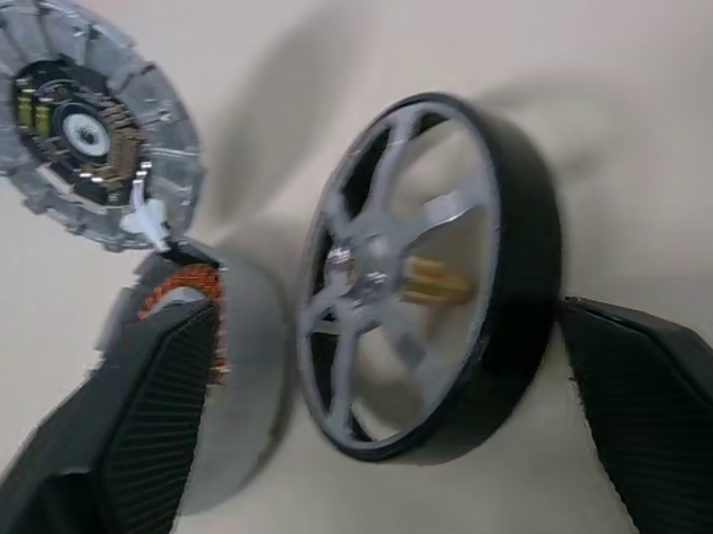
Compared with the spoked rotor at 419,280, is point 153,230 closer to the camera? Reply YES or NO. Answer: NO
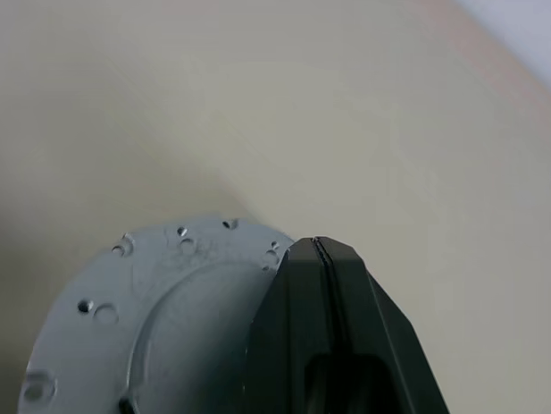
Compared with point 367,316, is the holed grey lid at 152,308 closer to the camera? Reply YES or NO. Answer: NO
